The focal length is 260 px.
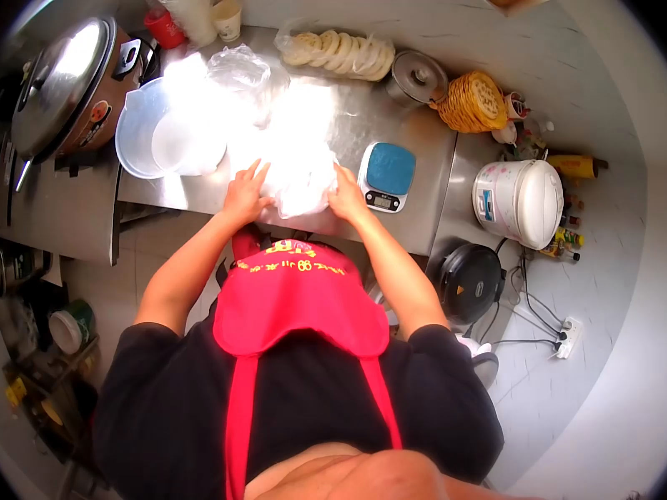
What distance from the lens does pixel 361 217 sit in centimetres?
53.4

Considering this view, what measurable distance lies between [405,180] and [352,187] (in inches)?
8.19

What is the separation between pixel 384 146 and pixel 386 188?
120mm

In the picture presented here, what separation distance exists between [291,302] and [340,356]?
9.5cm

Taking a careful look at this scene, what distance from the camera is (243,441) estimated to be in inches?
5.57

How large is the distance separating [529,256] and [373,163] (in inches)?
32.25

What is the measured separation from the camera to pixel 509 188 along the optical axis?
1.922ft

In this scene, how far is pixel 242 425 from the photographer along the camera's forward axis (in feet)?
0.50

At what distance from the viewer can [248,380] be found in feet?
0.63

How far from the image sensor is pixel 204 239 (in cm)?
42.1

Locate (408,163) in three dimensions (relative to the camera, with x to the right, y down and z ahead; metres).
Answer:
(0.212, -0.247, 0.676)

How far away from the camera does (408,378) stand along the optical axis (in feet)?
0.73

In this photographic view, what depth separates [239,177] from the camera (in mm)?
529

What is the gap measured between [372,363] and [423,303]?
0.21 meters

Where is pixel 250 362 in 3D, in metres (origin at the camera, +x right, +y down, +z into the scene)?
(-0.076, 0.103, 0.211)

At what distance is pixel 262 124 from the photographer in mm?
592

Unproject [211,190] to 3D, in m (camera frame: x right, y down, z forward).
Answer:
(-0.328, -0.163, 0.622)
